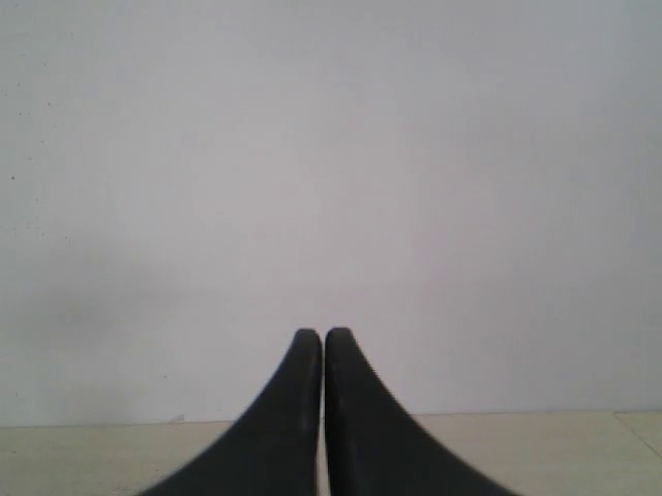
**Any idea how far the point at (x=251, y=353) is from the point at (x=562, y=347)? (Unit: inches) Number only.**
15.9

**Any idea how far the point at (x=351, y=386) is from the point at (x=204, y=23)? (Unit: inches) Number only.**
22.8

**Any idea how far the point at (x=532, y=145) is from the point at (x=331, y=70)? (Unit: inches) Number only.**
9.9

